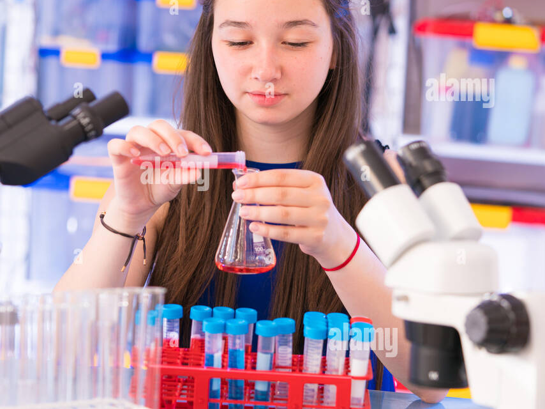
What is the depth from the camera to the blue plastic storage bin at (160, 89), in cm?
264.6
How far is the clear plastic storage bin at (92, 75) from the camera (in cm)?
263.5
